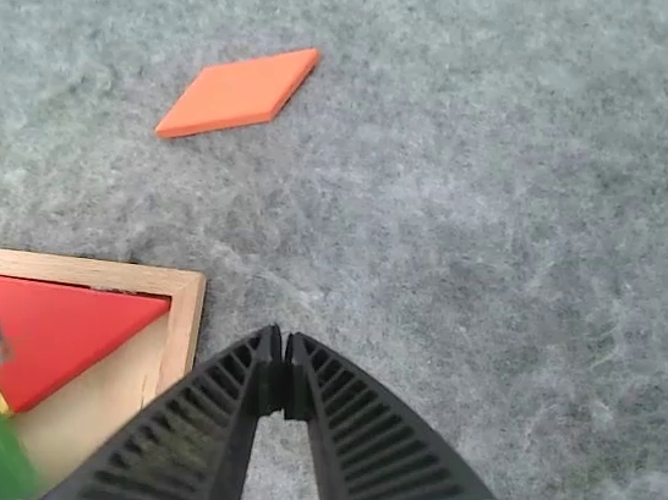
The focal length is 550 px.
### Along the viewing direction, how far away is point (649, 11)?
9.5 inches

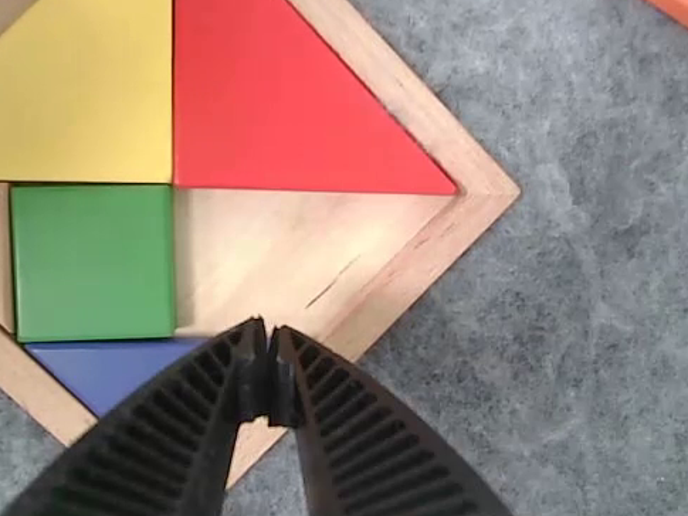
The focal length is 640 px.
### Along the viewing direction, how far away is point (346, 421)?
4.2 inches

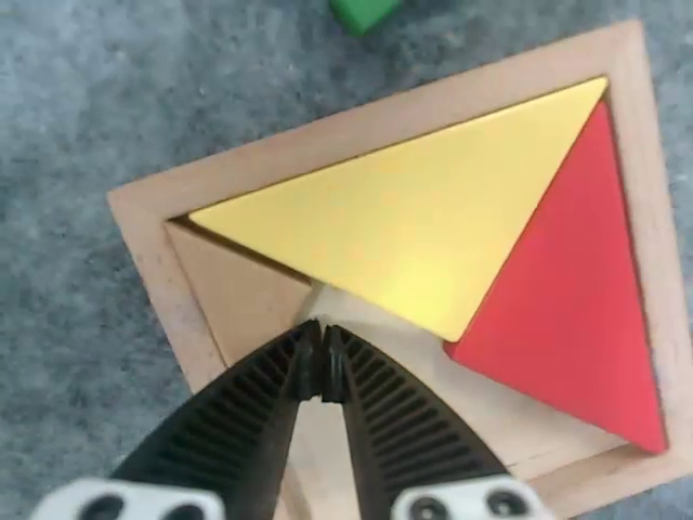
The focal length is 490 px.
### Along the viewing direction, how far away is point (536, 185)?
4.7 inches

